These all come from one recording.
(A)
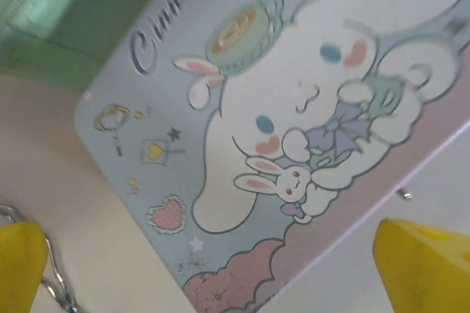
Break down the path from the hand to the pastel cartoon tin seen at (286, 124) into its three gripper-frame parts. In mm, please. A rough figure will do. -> right by 29, up by 16 and forward by 39
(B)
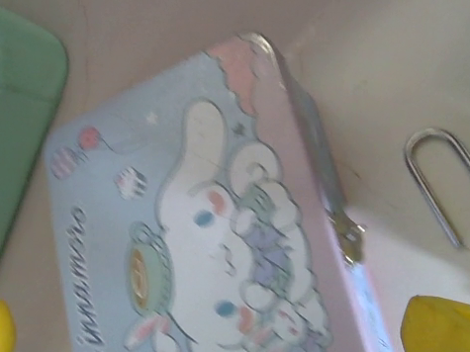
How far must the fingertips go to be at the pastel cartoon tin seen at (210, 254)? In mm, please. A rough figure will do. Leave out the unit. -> 56
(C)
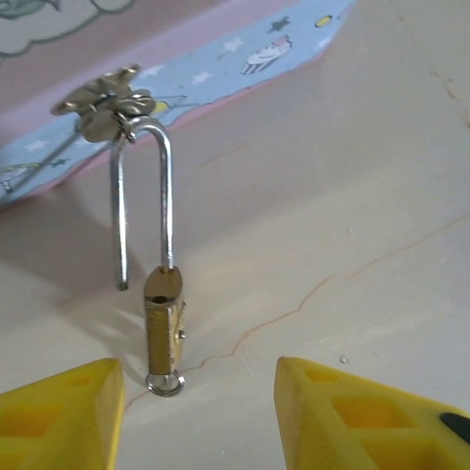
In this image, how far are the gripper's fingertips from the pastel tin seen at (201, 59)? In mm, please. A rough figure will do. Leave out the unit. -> 81
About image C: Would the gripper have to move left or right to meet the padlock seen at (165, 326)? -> left
